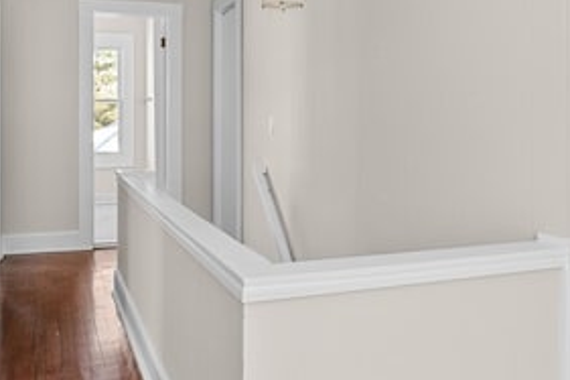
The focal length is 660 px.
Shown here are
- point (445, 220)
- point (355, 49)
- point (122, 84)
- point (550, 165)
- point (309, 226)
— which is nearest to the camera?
point (550, 165)

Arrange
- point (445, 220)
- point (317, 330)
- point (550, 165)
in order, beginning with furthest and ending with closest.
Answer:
point (445, 220), point (550, 165), point (317, 330)

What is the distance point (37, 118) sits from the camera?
5248 millimetres

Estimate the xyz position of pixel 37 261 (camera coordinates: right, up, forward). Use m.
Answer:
(-1.88, -0.52, 5.04)

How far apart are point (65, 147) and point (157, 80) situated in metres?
1.01

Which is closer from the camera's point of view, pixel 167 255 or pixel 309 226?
pixel 167 255

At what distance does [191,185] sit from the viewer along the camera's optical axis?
5.78m

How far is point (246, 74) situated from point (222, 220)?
5.01ft

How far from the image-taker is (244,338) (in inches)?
61.8

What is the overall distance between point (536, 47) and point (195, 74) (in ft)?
13.4

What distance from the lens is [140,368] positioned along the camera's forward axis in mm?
2905

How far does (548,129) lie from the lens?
1.93m

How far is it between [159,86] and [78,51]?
0.80 metres

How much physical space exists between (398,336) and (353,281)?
200 millimetres

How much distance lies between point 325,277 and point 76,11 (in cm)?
437

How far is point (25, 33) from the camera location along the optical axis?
511 centimetres

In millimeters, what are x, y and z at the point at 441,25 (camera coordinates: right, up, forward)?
(567, 602, 2369)

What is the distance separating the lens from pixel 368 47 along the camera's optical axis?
2.90 metres

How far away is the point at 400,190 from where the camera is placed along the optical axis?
2689 millimetres

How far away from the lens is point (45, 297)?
13.3ft

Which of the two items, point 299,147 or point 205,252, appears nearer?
point 205,252

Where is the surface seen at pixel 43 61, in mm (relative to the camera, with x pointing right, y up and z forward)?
(-1967, 1042, 5196)
